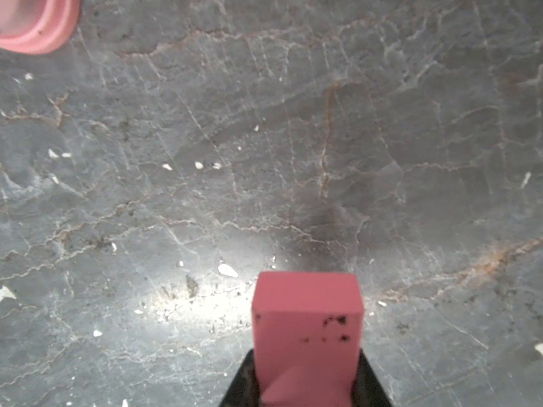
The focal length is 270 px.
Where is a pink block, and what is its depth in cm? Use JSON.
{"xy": [307, 307], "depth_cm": 7.0}
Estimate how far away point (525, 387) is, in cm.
14.5
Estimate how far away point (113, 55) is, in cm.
10.2
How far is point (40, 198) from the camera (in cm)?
12.1
